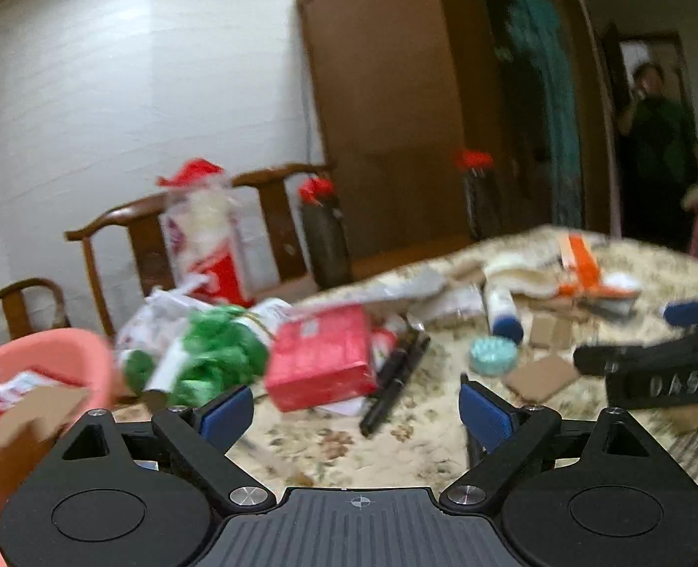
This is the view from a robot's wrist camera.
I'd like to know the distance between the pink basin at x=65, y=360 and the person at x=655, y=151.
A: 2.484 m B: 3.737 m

A

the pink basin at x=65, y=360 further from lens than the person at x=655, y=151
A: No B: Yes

A

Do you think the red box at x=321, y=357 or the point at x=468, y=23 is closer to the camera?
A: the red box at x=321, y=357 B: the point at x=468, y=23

A

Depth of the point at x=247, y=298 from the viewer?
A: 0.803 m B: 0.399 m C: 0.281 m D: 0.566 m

D

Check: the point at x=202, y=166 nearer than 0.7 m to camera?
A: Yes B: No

A

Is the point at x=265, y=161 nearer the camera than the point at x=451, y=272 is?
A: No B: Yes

A

